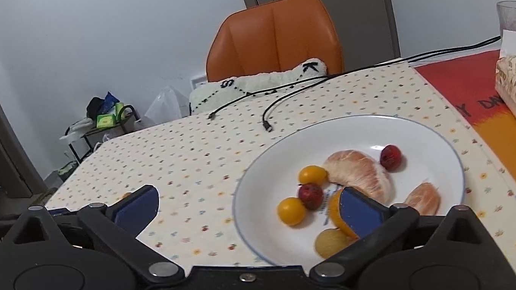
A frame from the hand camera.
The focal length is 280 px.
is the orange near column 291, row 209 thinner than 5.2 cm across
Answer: Yep.
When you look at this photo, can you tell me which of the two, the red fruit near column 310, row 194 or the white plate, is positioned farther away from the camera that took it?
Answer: The white plate is more distant.
